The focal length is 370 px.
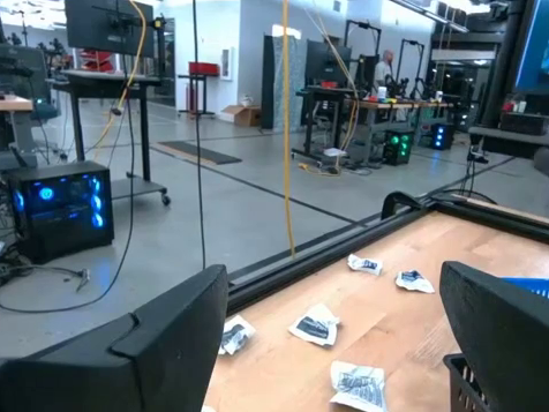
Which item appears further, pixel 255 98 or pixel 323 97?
pixel 255 98

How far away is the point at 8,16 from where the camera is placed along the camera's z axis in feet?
12.481

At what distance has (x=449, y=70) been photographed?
4.244 metres

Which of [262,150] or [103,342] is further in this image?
[262,150]

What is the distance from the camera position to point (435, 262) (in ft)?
1.749

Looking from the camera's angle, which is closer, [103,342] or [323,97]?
[103,342]

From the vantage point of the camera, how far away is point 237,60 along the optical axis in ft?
16.512

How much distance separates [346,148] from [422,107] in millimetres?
1098

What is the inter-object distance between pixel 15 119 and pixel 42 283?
2.933ft

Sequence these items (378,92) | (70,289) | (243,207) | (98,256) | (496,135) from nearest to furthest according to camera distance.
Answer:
1. (496,135)
2. (70,289)
3. (98,256)
4. (243,207)
5. (378,92)

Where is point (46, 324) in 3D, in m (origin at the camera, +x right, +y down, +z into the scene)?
(-0.861, 0.451, 1.454)

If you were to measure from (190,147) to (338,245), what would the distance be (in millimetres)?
3756

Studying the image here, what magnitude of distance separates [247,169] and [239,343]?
3.166 metres

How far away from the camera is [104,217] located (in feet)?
6.741

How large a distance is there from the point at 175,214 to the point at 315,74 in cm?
246.2

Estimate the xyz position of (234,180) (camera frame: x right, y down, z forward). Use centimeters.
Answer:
(-33.6, -21.8, 325.0)

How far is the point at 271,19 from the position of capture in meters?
5.130

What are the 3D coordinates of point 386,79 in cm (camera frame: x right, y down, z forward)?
(125.3, -141.0, 408.3)

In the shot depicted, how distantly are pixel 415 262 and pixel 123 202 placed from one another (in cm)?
247.1

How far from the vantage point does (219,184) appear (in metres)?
3.118

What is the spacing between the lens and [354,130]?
3953 millimetres

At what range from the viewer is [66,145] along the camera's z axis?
332.1cm

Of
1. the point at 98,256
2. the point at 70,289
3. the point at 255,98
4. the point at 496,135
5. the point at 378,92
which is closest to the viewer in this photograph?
the point at 496,135
